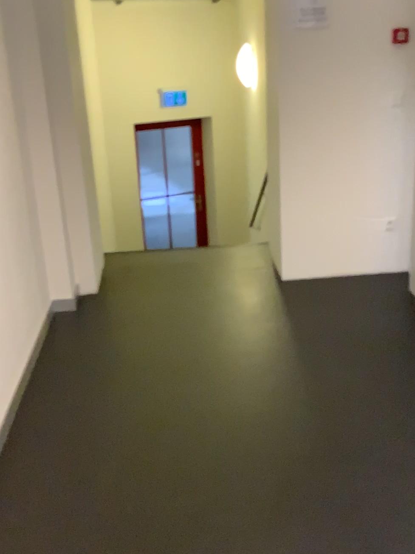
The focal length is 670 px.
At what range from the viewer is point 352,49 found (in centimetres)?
398

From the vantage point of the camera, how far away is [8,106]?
334cm

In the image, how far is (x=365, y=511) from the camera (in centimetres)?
230

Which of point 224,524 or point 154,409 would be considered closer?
point 224,524

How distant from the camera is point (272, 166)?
14.0 ft

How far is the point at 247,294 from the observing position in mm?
4273

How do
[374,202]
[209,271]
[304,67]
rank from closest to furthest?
1. [304,67]
2. [374,202]
3. [209,271]

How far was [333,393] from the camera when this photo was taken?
10.0ft

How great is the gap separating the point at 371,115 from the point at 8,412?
9.01 feet

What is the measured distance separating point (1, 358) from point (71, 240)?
138 centimetres

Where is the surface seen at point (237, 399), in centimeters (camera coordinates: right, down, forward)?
(14, 56, 305)

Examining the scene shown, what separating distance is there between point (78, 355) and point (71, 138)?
141 cm

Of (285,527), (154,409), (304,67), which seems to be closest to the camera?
(285,527)

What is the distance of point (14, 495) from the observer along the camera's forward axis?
2.47m

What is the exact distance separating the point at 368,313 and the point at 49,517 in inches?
87.0

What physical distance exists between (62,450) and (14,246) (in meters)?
1.06

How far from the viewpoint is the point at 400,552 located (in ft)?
6.93

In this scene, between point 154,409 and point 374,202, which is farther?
point 374,202

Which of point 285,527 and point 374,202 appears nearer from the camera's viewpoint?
point 285,527

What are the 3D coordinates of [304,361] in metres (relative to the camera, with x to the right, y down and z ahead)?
(0.49, 0.42, 3.36)

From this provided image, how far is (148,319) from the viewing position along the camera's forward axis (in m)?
3.95

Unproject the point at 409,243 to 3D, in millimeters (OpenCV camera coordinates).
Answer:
(1305, -216, 4254)

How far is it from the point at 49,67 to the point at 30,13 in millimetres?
313
